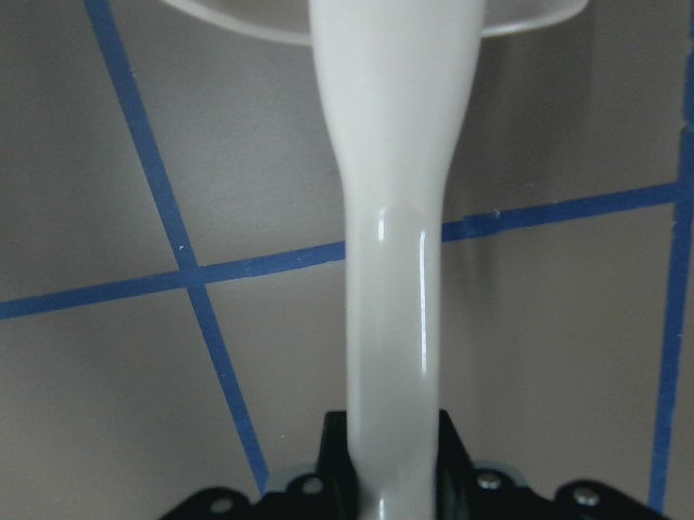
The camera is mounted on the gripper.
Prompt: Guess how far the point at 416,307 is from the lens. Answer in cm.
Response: 12.1 centimetres

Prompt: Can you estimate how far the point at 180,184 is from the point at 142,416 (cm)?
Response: 15.4 centimetres

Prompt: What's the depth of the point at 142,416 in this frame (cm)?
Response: 30.9 centimetres

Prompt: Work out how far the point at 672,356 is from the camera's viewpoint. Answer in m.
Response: 0.284 metres

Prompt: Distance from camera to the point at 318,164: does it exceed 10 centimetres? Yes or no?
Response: Yes

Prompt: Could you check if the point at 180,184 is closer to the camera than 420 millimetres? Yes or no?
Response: Yes

